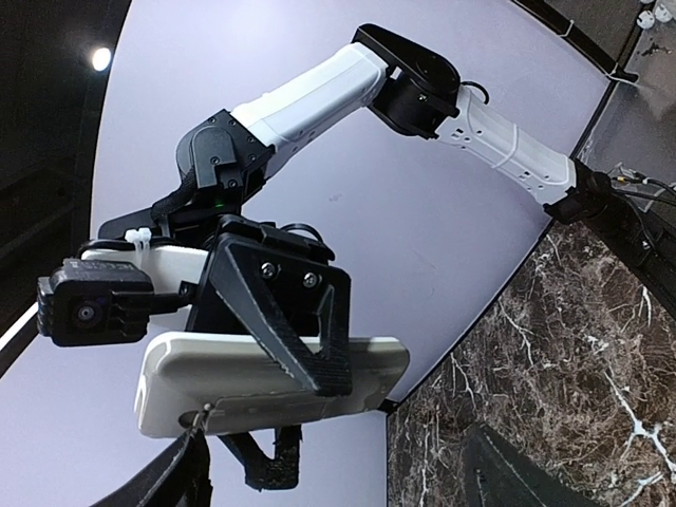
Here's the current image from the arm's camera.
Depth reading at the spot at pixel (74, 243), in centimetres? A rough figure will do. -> 269 centimetres
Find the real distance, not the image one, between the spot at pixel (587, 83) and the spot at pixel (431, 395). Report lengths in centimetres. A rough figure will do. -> 76 centimetres
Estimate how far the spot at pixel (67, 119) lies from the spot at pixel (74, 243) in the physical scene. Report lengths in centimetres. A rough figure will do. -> 115 centimetres
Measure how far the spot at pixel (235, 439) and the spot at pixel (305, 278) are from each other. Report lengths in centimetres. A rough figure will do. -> 8 centimetres
